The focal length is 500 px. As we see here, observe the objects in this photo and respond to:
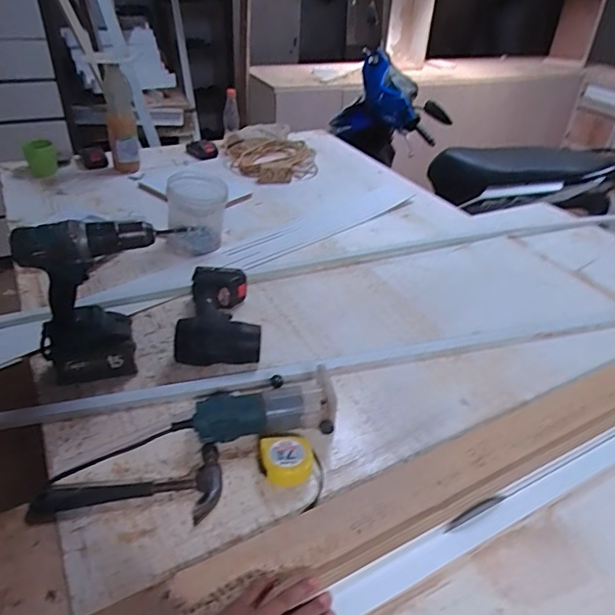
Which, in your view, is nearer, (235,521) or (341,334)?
(235,521)

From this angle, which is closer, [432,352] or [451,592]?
[451,592]

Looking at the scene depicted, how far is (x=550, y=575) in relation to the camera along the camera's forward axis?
645 mm

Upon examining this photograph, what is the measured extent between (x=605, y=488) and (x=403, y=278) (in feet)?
2.158

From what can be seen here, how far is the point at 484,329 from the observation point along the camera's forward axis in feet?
3.538

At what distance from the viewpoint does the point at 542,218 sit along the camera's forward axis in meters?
1.800

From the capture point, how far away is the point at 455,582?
630 mm

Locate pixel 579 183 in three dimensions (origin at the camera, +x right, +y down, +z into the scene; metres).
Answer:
(1.249, -0.569, 2.289)

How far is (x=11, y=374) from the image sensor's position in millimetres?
2125

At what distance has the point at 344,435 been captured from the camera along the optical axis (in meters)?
0.825

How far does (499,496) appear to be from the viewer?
71.6 cm

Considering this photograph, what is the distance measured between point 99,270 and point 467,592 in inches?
40.80

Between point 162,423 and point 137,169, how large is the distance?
1283 millimetres

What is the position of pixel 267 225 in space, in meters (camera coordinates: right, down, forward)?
(-0.120, -0.250, 1.513)

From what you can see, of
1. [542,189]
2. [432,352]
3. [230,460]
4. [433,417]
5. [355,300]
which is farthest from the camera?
[542,189]

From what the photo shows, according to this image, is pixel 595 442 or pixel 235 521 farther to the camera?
pixel 595 442

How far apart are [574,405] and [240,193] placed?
47.78 inches

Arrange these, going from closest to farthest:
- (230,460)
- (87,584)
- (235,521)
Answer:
(87,584) < (235,521) < (230,460)

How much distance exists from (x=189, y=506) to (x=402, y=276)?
0.794 m

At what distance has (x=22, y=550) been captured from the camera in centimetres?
63.7

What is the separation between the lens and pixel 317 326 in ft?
3.476

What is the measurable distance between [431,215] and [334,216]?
1.048 ft

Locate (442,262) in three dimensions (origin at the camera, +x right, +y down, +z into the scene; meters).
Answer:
(0.364, -0.123, 1.348)
